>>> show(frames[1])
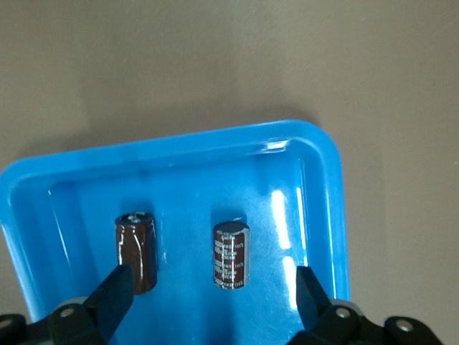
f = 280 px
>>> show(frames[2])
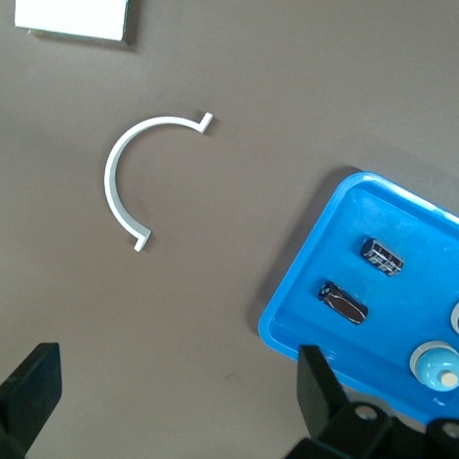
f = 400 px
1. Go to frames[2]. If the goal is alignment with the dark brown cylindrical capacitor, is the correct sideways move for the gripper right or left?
Right
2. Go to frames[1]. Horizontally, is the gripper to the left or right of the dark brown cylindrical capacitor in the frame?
Right
